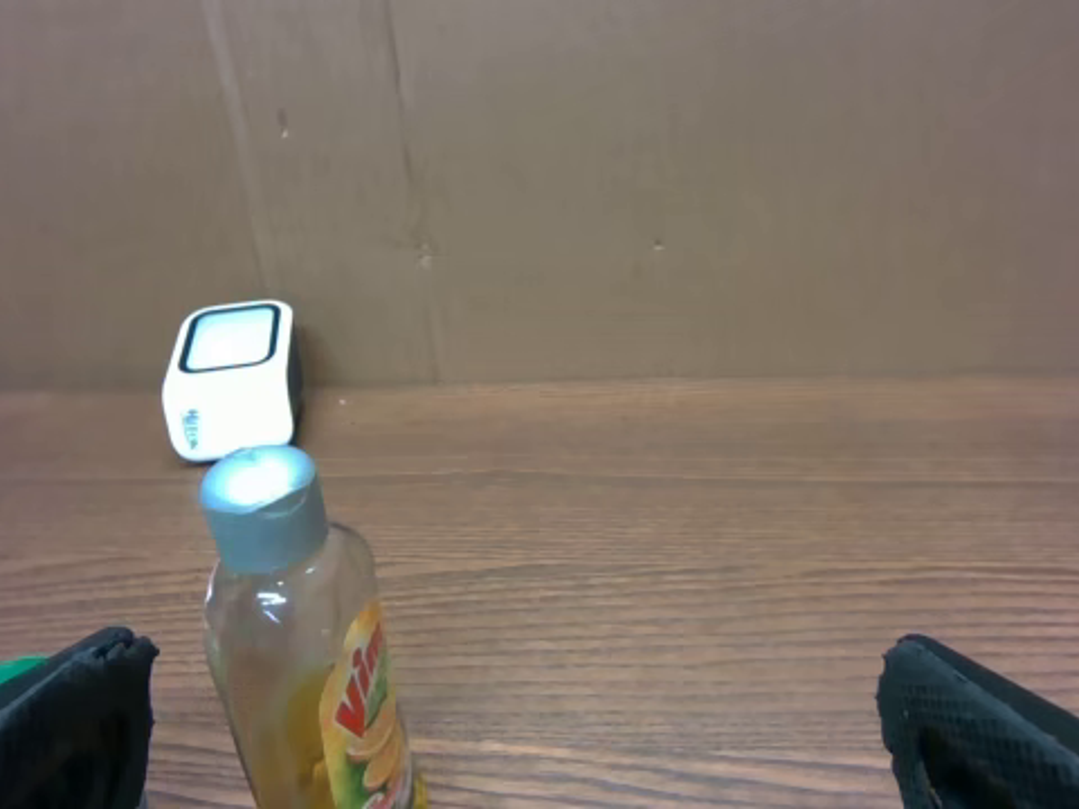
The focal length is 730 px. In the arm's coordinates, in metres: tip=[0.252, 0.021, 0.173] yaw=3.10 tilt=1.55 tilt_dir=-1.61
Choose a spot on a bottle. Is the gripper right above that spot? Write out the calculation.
Bottle: at (306, 652)
Where the gripper would land: below the image
Error right in the image ≈ -0.069 m
Error up in the image ≈ 0.082 m
Image right, in the arm's axes = (cos(yaw), sin(yaw)) = (cos(3.10), sin(3.10)) = (-0.999, 0.042)
Image up, in the arm's axes = (-sin(yaw), cos(yaw)) = (-0.042, -0.999)
Move = error right × image right + error up × image up = -0.069 × (-0.999, 0.042) + 0.082 × (-0.042, -0.999) = (0.065, -0.085) m
Target = tip + move = (0.252, 0.021) + (0.065, -0.085) = (0.317, -0.064) m
Length of the move = √(0.065² + (-0.085)²) = 0.107 m
Lined up (within 0.02 m)? 0.107 ≥ 0.02, so no
